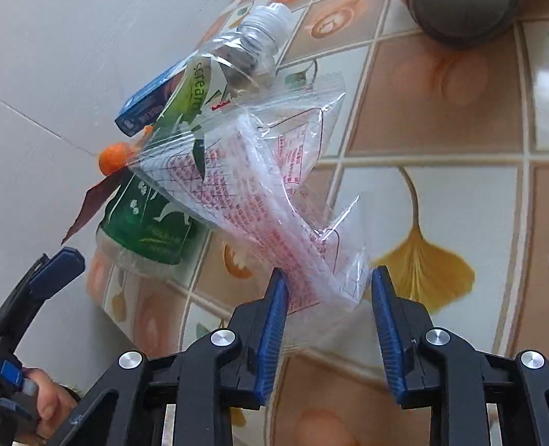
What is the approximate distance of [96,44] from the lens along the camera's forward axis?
1.274 feet

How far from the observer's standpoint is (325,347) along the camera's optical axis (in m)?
0.133

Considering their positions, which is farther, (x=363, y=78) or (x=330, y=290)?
(x=363, y=78)

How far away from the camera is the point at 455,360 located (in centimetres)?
6.3

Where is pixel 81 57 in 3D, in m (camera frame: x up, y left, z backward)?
(0.243, 0.317, -0.379)

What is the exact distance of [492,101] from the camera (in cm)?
11.1

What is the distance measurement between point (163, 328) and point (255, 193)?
0.569 ft

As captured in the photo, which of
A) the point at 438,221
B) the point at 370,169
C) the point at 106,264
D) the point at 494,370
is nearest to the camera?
the point at 494,370

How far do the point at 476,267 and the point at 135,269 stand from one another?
23.4 cm

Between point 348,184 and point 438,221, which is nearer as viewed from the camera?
point 438,221

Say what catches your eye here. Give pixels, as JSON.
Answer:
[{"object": "clear plastic bag", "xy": [269, 192]}]

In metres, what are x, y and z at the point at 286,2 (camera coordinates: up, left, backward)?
(0.262, -0.003, -0.315)

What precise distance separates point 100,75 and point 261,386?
51.2 cm

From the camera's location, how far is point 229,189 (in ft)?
0.414

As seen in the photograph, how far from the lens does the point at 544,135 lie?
0.090 m

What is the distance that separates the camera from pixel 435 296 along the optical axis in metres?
0.107

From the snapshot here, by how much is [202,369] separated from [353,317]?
0.253 feet

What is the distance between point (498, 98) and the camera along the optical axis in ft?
0.359
